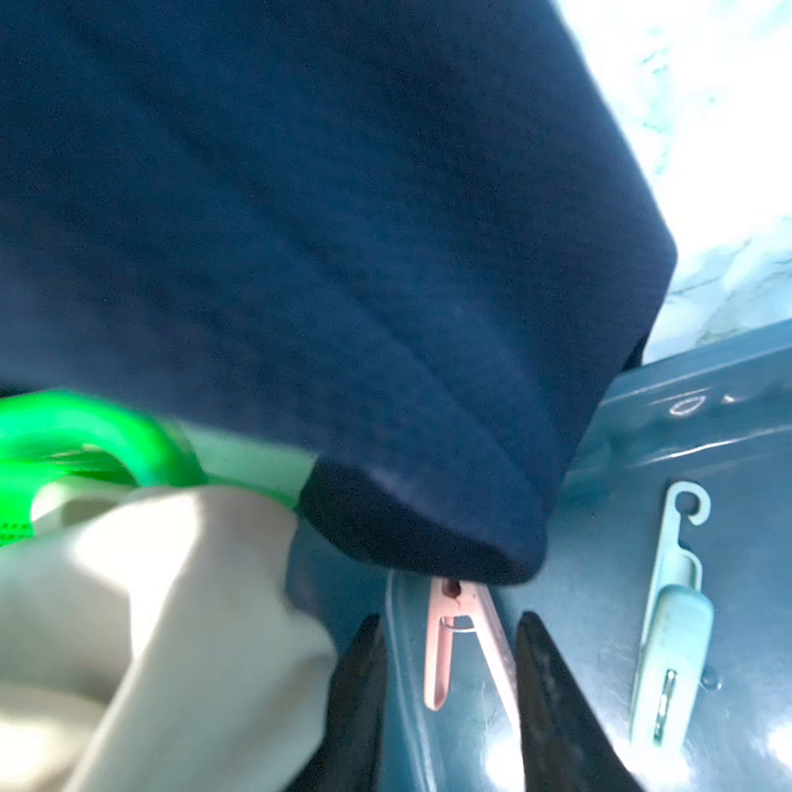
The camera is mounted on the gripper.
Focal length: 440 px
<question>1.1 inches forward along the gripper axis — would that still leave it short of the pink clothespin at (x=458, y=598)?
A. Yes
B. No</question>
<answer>A.</answer>
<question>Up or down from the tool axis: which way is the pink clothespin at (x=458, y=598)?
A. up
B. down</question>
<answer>B.</answer>
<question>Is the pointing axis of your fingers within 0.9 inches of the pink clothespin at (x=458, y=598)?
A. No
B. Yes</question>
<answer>A.</answer>
